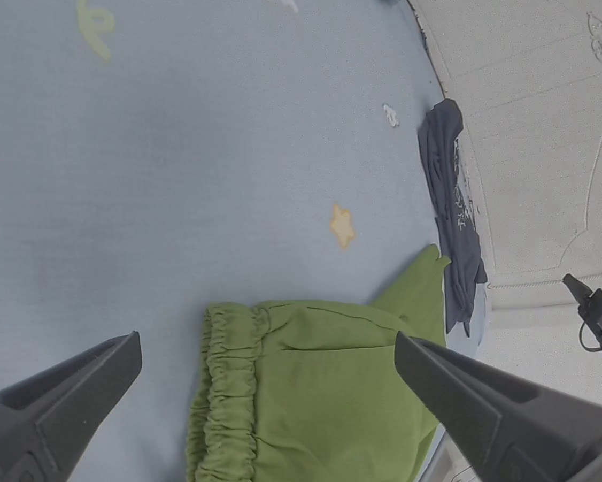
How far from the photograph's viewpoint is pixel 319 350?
16.6 centimetres

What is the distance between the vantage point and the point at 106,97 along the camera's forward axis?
0.104 metres

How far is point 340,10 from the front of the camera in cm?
31.8

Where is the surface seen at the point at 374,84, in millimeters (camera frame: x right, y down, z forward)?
(109, -217, 351)

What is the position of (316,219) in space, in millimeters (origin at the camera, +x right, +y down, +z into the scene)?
(12, -17, 216)

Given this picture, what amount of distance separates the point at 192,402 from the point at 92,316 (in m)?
0.067

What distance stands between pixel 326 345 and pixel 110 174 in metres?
0.153

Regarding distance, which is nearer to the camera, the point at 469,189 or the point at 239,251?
the point at 239,251

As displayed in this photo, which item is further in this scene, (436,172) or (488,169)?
(488,169)

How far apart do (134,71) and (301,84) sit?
0.149 meters

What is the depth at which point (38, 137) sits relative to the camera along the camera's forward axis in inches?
3.21

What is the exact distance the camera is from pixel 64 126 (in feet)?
0.295

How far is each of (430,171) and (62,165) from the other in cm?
51.7

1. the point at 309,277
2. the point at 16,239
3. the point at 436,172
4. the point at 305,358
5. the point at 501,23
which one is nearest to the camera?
the point at 16,239

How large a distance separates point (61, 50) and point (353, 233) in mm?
250

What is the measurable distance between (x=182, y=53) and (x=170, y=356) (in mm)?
173

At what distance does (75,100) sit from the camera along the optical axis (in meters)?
0.093

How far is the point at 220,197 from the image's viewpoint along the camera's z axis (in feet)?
0.499

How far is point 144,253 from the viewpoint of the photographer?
4.64 inches

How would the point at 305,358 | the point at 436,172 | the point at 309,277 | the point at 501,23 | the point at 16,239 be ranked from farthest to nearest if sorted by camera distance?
the point at 501,23 > the point at 436,172 > the point at 309,277 > the point at 305,358 > the point at 16,239

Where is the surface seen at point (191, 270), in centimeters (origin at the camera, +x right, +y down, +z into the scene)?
(-5.6, 1.6, 13.5)

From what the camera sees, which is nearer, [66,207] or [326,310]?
[66,207]

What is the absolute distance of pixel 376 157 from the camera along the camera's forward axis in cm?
31.1
